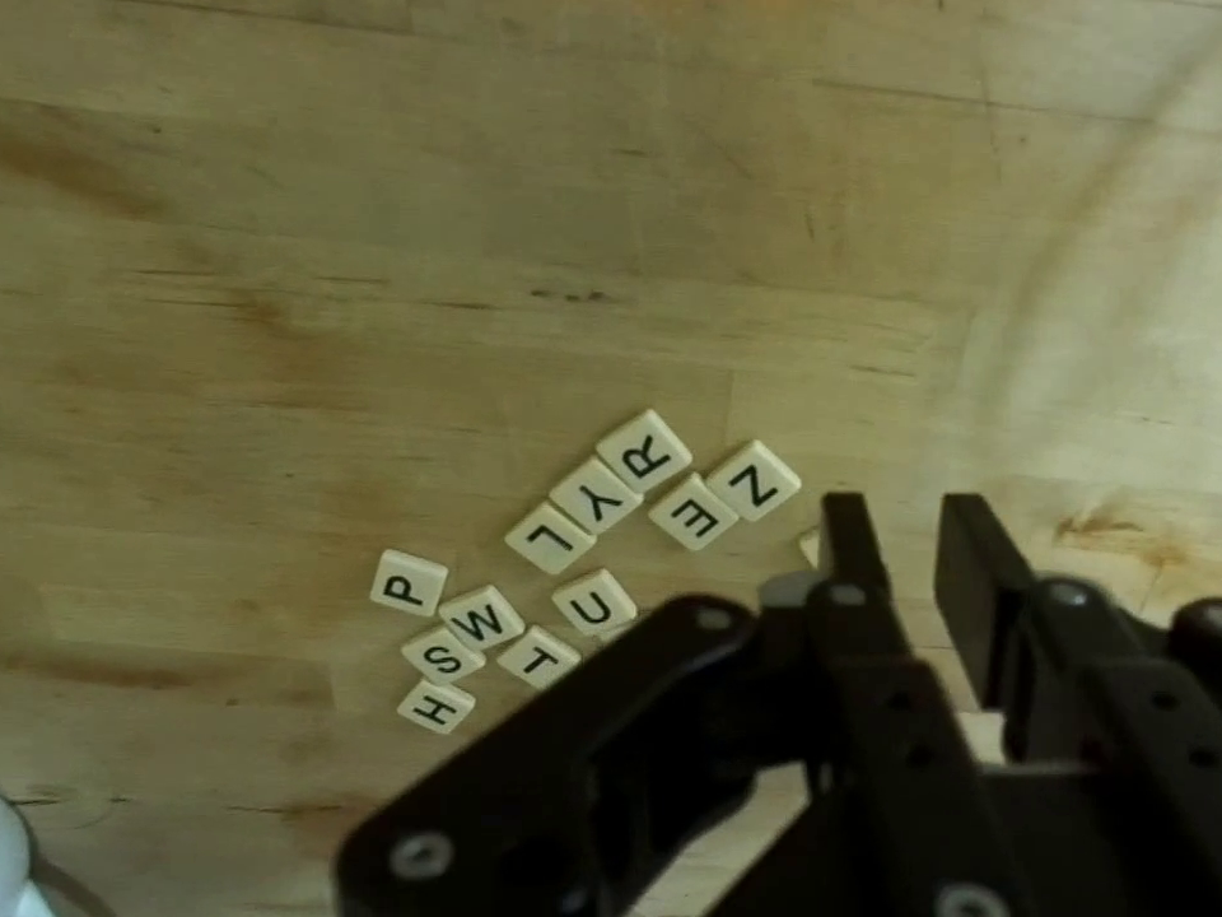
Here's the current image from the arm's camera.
How broad is the letter tiles (meters)? Tell me briefly.
=> About 0.020m, judging by the image.
